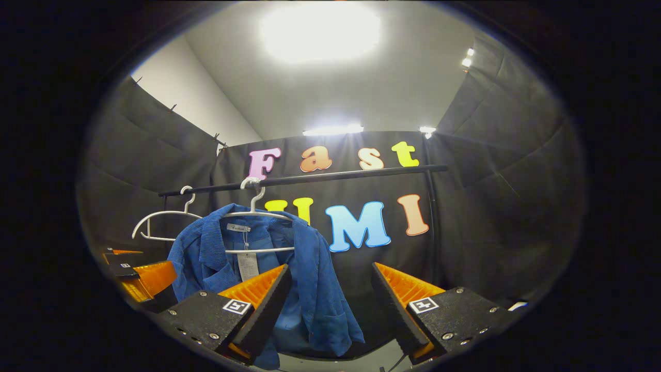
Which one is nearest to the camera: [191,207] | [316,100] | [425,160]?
[191,207]

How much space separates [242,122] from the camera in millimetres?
2252

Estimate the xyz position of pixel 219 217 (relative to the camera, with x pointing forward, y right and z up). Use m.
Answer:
(0.257, -0.213, -0.059)

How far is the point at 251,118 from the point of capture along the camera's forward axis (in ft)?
7.69

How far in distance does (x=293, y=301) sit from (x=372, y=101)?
273.4 cm

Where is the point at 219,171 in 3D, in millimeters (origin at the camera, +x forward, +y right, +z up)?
(1116, -921, 173)

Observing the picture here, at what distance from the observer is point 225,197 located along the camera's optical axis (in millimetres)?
1010

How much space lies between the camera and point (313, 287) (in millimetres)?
327

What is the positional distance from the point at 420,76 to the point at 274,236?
102.15 inches

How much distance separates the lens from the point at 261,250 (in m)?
0.33

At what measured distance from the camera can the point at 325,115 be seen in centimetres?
251.5

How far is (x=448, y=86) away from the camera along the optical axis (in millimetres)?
1527

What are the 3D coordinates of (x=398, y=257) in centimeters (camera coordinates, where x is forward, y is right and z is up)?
(80.5, 37.2, -42.6)

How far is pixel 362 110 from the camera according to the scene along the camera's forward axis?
2.38m

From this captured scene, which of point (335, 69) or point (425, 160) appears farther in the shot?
point (335, 69)

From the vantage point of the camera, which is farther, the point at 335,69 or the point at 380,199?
the point at 335,69

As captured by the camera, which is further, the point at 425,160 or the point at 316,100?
the point at 316,100

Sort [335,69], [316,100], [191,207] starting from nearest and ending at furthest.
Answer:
[191,207], [335,69], [316,100]

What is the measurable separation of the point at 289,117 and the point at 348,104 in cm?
99.1

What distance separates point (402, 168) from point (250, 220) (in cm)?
36.8

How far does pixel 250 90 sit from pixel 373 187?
2231mm

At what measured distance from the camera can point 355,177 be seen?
350 millimetres

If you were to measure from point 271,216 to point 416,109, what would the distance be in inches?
115.60
